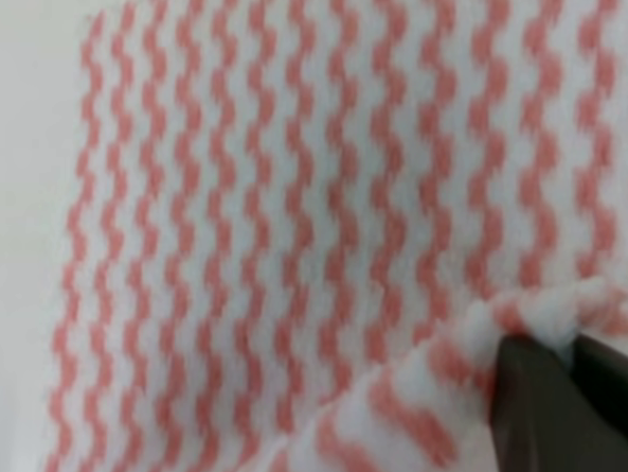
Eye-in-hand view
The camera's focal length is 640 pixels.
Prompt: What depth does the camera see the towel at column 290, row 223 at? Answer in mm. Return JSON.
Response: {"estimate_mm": 192}

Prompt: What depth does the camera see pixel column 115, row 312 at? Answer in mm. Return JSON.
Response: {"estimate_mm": 205}

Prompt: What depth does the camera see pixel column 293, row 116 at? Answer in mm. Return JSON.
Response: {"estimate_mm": 198}

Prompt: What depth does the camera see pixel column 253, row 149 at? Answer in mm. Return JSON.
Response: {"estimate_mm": 201}

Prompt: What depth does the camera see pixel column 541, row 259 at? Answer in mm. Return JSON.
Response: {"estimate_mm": 151}

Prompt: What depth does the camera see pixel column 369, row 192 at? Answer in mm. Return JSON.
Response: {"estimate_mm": 185}

